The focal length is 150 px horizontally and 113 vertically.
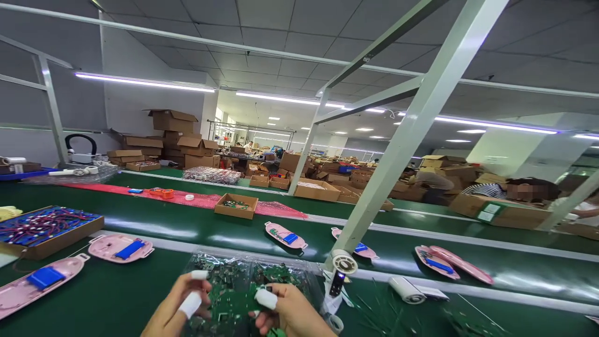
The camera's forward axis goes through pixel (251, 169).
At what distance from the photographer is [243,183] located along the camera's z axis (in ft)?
4.659

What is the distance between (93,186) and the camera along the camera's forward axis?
2.996ft

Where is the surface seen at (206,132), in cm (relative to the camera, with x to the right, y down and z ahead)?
(-120.8, -130.4, 394.0)

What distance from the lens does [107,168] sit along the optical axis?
1267 millimetres

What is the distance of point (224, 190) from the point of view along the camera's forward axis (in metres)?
1.373

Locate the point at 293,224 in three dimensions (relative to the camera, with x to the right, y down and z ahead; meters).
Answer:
(0.340, 0.591, 1.196)

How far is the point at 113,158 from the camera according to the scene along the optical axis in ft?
4.555

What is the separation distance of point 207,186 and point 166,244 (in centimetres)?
83.9

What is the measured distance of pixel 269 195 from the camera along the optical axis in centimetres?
125.4

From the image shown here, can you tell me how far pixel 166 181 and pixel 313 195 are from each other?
1236mm

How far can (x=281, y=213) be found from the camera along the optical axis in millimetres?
891

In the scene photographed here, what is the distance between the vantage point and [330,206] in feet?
4.092

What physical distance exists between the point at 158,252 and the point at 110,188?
77.8 cm

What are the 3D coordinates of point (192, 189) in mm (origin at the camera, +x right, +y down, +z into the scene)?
(-533, 245, 1338)

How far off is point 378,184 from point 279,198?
0.867 metres

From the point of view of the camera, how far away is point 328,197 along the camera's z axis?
119.4 cm

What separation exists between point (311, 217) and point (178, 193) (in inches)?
33.39
